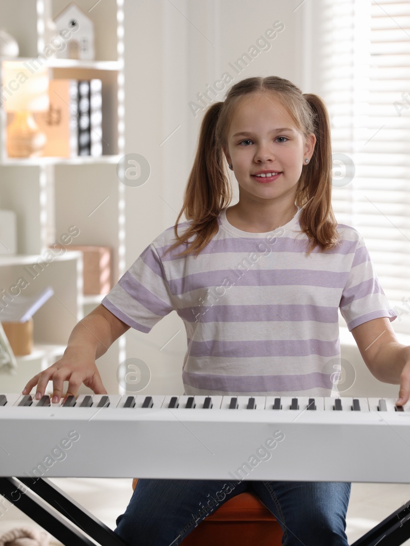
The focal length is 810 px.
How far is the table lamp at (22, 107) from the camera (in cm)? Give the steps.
Edge pixels: (25, 61), (25, 157)
Real size ≈ 38.4 cm
Size in the image = 157 − 61 = 96 px
Distance from the camera = focal length × real size / size in the image = 810 × 38.4 / 96 = 324.0 cm
